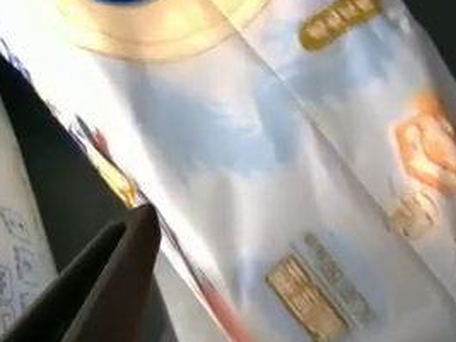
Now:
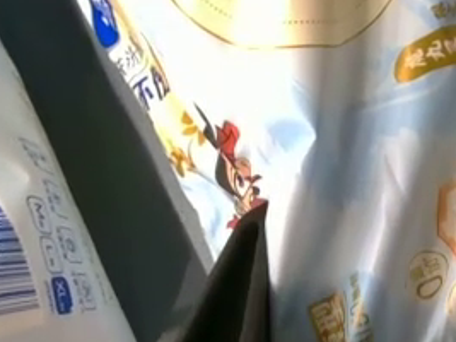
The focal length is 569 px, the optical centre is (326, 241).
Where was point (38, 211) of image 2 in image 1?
[0, 278]
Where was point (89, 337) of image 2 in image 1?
out of view
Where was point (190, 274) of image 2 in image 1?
out of view
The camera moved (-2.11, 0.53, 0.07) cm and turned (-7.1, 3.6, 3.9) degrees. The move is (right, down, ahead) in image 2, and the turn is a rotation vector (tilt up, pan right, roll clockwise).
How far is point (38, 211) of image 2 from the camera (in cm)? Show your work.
Match in image 1: (0, 278)
Lens distortion: small
Corrected for the turn = (0, 278) rotated by (7.1, -3.6, -3.9) degrees = (-47, 232)
Disparity in x = -47 - 38 = -85 px
Pixels from centre = -47 - 326 = -373 px
Depth = (focal length * move right - pixels from centre * move ahead) / disparity = (569 * (-2.11) - (-373) * 0.07) / (-85) = (-1200.59 - (-26.11)) / (-85) = -1174.48 / (-85) = 13.8 cm
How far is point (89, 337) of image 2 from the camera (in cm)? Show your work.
Match in image 1: out of view, so can't triangulate
Depth by eye: about 14.4 cm
